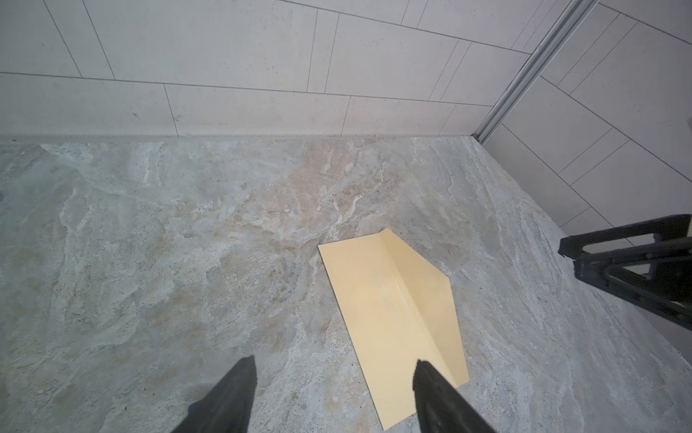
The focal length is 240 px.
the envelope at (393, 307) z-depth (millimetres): 334
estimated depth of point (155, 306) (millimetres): 270
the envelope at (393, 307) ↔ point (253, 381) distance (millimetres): 273
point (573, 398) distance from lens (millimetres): 329
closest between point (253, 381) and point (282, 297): point (253, 381)
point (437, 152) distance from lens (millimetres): 604
